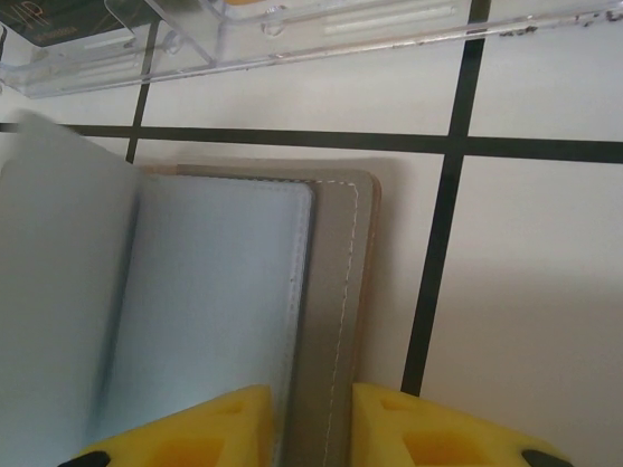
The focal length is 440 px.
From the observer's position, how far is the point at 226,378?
3.95 inches

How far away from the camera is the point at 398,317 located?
0.091 metres

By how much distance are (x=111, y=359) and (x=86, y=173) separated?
5.1cm

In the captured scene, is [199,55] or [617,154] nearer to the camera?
[617,154]

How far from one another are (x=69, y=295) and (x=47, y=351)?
1.4 cm

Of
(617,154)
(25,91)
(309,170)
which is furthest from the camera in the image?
(25,91)

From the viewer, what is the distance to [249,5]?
0.122 meters

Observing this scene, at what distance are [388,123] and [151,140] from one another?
7.6 centimetres

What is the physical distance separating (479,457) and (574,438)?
0.023 m

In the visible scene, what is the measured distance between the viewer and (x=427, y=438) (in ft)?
0.229

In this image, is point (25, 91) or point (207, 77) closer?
point (207, 77)

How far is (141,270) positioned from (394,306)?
0.222ft

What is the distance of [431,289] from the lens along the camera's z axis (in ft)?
0.293

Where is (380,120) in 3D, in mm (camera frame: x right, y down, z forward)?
(15, -25, 100)

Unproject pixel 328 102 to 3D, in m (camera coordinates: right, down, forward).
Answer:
(0.004, -0.032, 0.107)

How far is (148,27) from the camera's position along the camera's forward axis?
14.2cm

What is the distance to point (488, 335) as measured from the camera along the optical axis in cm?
8.3

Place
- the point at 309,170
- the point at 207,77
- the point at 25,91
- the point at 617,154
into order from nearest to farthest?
the point at 617,154 < the point at 309,170 < the point at 207,77 < the point at 25,91

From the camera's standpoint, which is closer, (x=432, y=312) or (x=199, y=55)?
(x=432, y=312)

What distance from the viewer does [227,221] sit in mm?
106

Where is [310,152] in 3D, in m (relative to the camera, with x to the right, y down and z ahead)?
(0.000, -0.020, 0.107)

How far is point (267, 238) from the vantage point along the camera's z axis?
99mm

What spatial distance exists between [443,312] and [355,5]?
0.074 m
